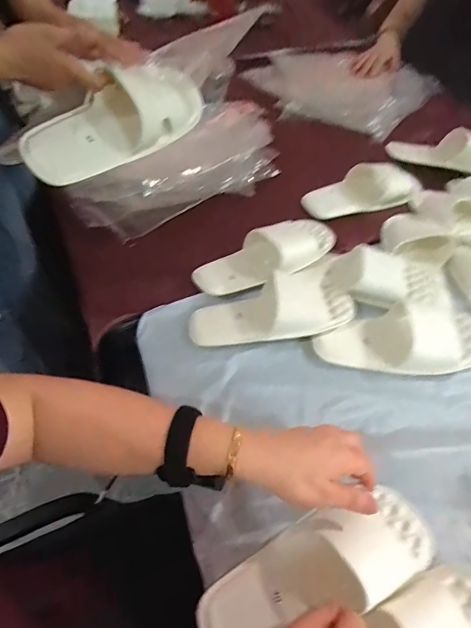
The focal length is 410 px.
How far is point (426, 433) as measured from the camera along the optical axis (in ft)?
1.645

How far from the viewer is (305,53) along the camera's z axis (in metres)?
1.092

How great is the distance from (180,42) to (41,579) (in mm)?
737

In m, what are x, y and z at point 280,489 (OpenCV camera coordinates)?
(0.039, 0.153, 0.355)

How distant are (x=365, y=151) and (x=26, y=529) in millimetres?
924

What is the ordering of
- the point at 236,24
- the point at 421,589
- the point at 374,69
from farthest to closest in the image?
the point at 374,69, the point at 236,24, the point at 421,589

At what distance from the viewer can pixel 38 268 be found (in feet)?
2.232

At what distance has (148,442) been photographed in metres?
0.355

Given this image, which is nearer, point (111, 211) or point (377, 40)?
point (111, 211)

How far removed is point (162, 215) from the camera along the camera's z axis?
2.380ft

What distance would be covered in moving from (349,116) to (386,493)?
0.778 metres

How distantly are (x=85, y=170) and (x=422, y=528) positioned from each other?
57.6 centimetres

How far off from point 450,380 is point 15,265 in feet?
2.208

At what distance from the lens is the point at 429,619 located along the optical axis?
14.53 inches

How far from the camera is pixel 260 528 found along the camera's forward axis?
43.5 centimetres

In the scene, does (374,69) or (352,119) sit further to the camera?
(374,69)

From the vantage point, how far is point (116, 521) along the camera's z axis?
20.85 inches

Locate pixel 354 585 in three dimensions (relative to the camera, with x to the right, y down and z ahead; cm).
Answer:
(10.4, 23.9, 35.9)

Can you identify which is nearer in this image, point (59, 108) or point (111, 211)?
point (59, 108)

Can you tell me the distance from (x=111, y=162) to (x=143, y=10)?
3.243ft

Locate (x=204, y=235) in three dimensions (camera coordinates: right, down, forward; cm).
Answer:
(-5.6, -14.2, 73.8)

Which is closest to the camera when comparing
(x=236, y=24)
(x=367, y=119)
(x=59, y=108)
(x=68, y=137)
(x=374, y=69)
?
(x=68, y=137)

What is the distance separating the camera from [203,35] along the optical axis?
64.1 cm
